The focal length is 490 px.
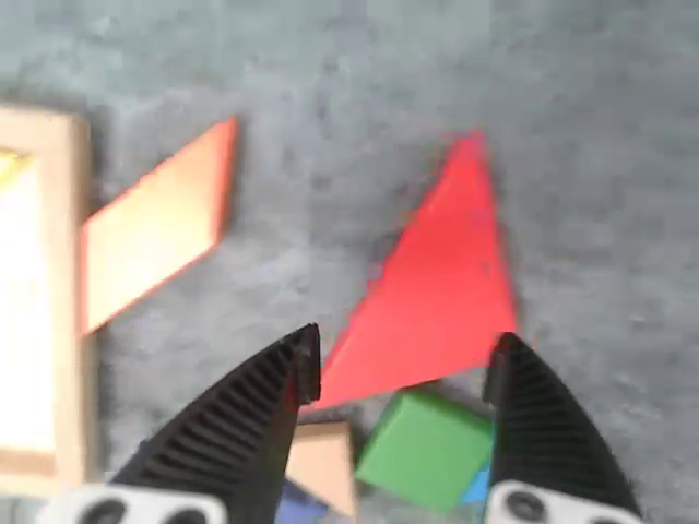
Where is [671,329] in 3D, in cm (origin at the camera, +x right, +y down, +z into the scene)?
(9.5, 2.0, 15.1)

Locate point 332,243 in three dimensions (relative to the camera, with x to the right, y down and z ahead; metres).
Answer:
(-0.008, -0.005, 0.146)

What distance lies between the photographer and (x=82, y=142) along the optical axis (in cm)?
13.4

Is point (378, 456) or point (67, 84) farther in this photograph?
point (378, 456)

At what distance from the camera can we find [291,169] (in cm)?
13.9

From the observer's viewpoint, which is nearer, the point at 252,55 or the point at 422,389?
the point at 252,55

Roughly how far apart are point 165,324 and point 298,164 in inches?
2.65

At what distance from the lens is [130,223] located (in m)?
0.14

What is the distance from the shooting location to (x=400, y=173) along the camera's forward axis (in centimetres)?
13.9

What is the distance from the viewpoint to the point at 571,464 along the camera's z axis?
0.08 metres

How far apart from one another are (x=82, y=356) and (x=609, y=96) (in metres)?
0.17

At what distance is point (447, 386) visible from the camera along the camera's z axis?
161 mm

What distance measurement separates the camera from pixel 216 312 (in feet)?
0.51

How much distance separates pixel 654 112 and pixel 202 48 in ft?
0.40

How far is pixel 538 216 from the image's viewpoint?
0.14 metres

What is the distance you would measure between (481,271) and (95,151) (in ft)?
0.37

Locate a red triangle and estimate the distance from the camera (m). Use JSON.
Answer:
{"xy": [437, 284], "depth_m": 0.142}
